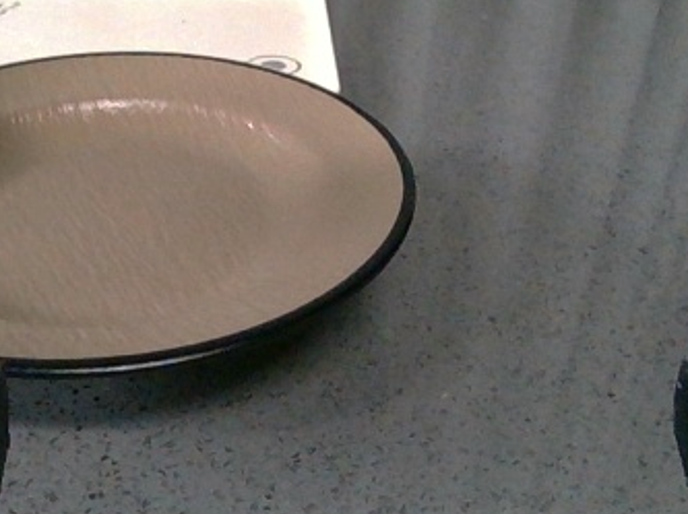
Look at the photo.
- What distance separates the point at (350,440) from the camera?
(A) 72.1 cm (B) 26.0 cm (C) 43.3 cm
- B
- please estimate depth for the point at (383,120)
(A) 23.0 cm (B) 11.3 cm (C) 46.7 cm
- C
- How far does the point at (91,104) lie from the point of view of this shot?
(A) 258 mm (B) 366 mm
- B
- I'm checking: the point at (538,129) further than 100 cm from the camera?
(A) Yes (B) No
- B
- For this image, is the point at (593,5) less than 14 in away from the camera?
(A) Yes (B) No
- B
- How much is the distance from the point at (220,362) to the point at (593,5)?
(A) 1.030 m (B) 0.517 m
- B
